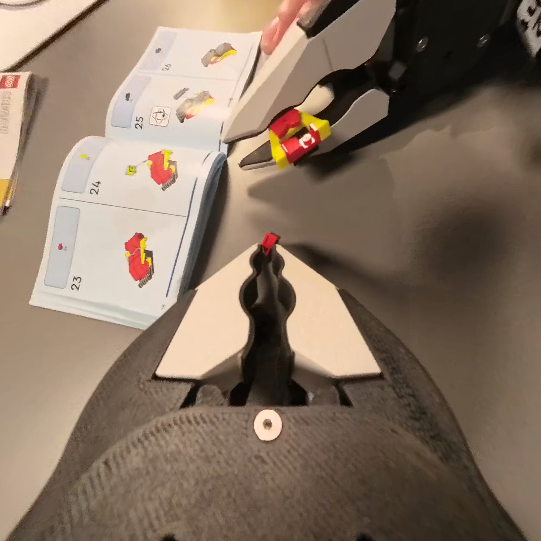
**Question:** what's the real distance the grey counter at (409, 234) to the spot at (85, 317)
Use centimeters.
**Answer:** About 22.2 centimeters, straight-line.

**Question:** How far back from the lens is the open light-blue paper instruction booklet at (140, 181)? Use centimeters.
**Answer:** It's roughly 15.1 centimeters from the lens.

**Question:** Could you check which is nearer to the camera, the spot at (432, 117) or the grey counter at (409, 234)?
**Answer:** The grey counter at (409, 234), by the look of it.

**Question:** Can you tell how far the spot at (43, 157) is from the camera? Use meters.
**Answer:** The camera is 0.183 meters from the spot at (43, 157).

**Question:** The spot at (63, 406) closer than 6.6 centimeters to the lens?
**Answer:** no

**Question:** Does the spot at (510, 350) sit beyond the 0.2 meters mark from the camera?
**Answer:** no

